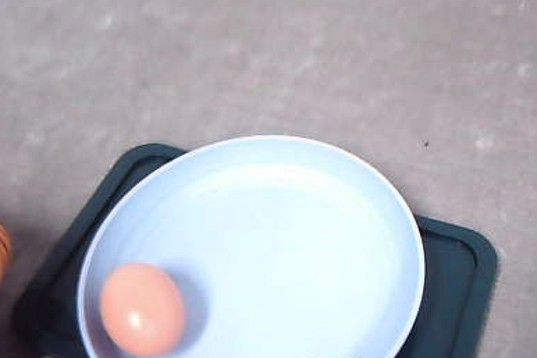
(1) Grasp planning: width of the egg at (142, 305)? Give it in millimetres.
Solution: ~44 millimetres
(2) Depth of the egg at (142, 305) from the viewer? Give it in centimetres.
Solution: ~33.7 centimetres
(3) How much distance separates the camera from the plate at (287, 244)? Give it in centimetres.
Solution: ~39.7 centimetres
